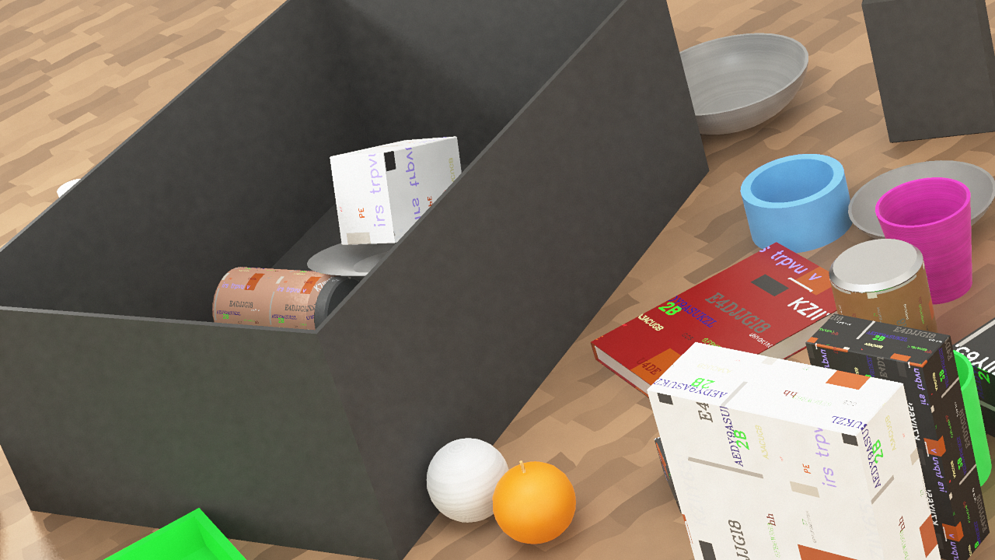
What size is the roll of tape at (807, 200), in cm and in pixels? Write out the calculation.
Physical size: about 9.2 cm
Opposite edges: (747, 216), (847, 191)
Apparent size = sqrt((847 - 747)^2 + (216 - 191)^2) = 103 px
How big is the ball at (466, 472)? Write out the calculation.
Physical size: about 6.6 cm
Opposite edges: (450, 518), (479, 439)
Apparent size = sqrt((479 - 450)^2 + (518 - 439)^2) = 84 px
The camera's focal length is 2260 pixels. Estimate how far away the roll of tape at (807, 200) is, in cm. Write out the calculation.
Distance = focal length * physical size / apparent size = 2260 * 9.2 / 103 = 201.9 cm
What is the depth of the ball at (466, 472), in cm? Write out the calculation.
Distance = focal length * physical size / apparent size = 2260 * 6.6 / 84 = 177.6 cm
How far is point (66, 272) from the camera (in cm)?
202.3
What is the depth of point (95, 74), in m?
2.851
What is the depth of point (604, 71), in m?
2.024
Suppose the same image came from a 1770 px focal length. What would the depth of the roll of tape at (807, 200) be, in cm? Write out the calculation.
Distance = focal length * physical size / apparent size = 1770 * 9.2 / 103 = 158.1 cm
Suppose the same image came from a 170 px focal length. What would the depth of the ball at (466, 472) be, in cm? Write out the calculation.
Distance = focal length * physical size / apparent size = 170 * 6.6 / 84 = 13.4 cm
